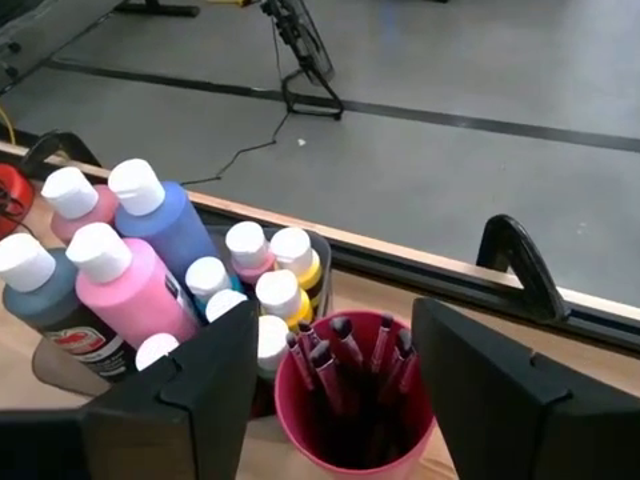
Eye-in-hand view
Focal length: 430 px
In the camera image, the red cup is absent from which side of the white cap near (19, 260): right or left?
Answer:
left
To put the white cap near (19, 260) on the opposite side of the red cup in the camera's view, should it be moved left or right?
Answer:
right
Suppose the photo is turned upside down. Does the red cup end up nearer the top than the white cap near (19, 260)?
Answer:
yes
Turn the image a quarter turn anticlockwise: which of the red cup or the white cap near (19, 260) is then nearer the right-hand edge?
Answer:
the red cup
